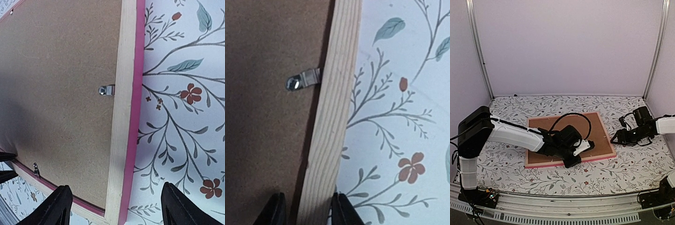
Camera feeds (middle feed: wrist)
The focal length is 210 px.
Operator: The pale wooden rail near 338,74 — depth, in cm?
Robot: 10.8cm
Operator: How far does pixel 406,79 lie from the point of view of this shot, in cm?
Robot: 11.7cm
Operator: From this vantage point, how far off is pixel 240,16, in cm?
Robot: 10.4cm
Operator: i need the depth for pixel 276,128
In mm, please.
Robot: 103mm
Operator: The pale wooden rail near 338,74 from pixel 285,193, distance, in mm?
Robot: 68mm
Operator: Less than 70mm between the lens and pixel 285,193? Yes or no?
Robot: no
